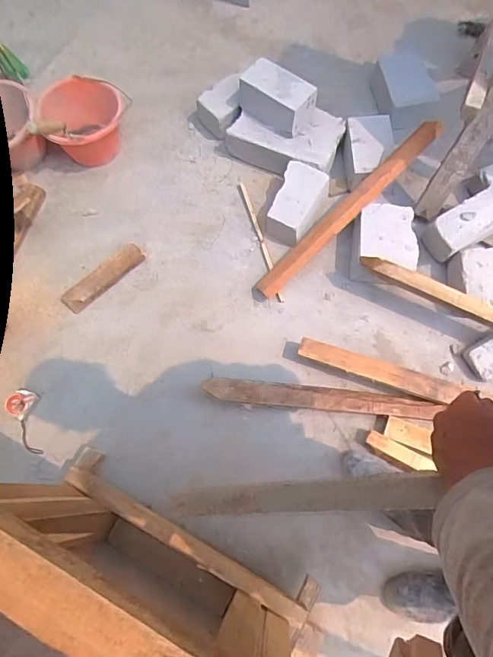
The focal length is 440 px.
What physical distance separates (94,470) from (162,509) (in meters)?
0.19

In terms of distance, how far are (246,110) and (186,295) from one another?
1.919 ft

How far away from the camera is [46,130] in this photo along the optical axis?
51.26 inches

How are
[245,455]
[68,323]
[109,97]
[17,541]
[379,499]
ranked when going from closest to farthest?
[17,541] < [379,499] < [245,455] < [68,323] < [109,97]

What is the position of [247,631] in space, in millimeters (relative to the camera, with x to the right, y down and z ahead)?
(2, 458, 669)

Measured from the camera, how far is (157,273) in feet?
4.25

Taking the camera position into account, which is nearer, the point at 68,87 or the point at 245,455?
the point at 245,455

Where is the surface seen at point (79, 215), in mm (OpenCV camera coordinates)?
(-515, -348, 1366)

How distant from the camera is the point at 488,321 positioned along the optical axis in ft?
3.57

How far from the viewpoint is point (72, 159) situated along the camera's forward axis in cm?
145.7

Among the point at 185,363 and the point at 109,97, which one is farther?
the point at 109,97

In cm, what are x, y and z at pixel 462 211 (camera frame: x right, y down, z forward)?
(56.5, -30.7, 115.7)

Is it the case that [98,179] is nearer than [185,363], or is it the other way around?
[185,363]

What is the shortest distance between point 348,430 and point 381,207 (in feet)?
2.00

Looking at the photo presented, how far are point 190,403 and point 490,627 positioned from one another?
95.8cm

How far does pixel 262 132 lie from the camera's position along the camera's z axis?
1.32m

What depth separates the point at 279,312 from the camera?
4.076 ft

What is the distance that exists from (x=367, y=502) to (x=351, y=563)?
2.151ft

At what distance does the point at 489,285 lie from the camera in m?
1.14

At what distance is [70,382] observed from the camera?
3.979ft

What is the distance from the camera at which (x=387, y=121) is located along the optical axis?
133.1cm

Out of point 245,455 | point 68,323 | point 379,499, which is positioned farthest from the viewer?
point 68,323

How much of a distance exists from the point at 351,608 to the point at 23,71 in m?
2.04
